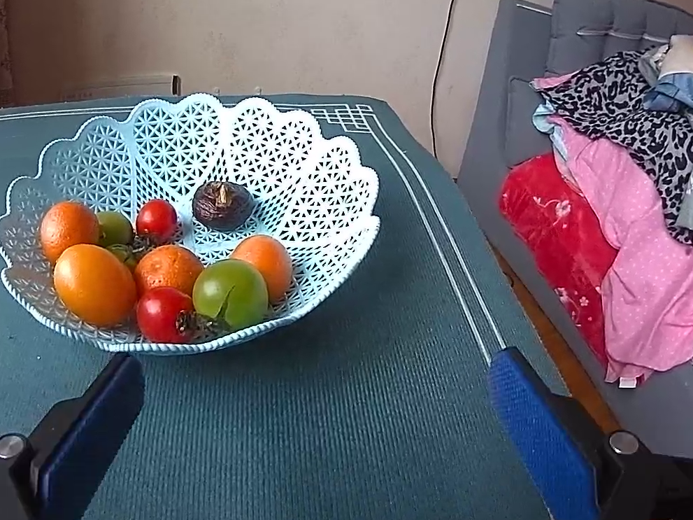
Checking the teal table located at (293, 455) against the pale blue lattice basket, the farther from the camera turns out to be the pale blue lattice basket.
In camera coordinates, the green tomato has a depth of 181 millimetres.
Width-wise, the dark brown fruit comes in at 39 millimetres.
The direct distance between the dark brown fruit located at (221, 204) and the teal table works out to 156 millimetres.
